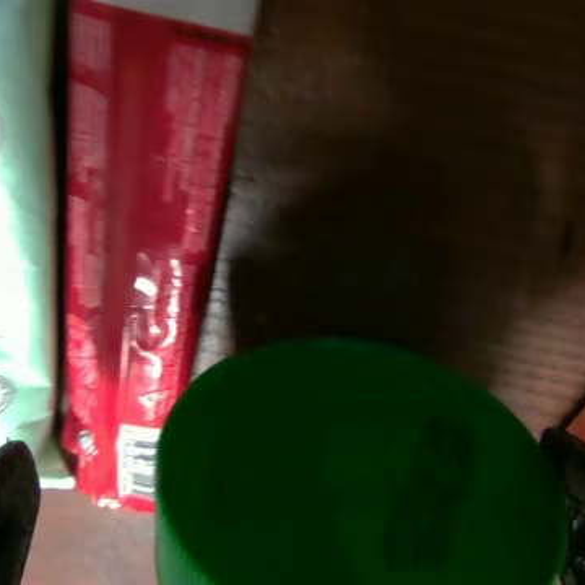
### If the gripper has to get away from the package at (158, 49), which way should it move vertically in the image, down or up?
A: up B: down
B: down

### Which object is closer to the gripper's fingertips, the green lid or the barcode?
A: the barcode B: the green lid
B: the green lid

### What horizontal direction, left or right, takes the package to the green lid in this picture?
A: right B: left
A: right

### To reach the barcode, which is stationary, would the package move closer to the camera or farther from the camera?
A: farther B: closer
A: farther

